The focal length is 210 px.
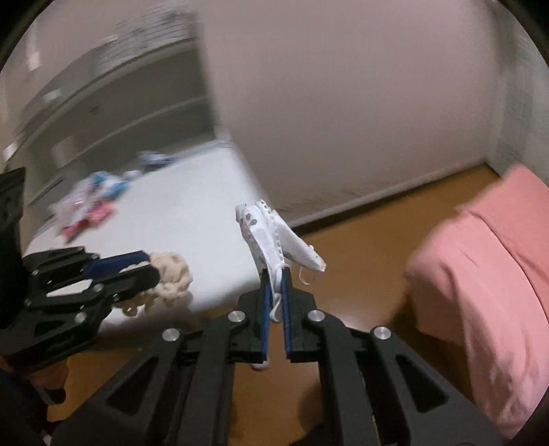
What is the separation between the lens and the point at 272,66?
1.788 ft

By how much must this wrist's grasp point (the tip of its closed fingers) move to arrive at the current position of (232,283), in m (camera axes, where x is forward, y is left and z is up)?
(0.062, 0.042, -0.019)

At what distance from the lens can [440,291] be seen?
1.174 ft

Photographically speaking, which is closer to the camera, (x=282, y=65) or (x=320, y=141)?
(x=282, y=65)

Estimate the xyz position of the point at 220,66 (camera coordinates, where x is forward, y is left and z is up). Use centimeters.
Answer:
(49.6, 16.9, 48.8)

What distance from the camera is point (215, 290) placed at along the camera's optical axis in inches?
7.38

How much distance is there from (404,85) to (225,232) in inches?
41.59

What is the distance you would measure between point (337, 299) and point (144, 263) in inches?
32.12

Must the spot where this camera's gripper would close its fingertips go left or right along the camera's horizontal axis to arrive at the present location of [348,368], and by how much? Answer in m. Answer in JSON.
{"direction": "right", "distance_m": 0.022}

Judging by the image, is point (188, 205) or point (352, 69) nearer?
point (188, 205)

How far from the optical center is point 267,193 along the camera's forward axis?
34.34 inches

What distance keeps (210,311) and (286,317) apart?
0.400 ft

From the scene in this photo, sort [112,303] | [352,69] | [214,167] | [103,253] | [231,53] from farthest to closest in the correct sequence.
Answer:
1. [352,69]
2. [231,53]
3. [214,167]
4. [103,253]
5. [112,303]

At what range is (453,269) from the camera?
1.128 feet

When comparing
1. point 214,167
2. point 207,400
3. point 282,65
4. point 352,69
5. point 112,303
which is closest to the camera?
point 207,400

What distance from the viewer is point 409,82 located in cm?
69.7

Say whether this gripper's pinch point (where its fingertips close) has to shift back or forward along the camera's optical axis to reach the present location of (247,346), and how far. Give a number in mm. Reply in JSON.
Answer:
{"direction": "back", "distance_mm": 62}

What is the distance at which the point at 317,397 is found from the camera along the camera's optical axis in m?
0.544

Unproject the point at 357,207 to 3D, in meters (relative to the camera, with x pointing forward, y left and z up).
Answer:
(1.146, -0.467, 0.104)

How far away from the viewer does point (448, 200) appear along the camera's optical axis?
1.156 m

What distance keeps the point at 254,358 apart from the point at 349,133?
0.921m

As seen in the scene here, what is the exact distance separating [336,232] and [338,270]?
0.239m

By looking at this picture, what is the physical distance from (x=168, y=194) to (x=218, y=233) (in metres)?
0.161

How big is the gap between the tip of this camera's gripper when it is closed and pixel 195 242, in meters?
0.147

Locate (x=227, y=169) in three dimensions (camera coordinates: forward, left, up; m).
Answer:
(0.360, 0.085, 0.099)

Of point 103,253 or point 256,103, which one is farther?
point 256,103

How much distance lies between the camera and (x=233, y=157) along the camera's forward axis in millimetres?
396
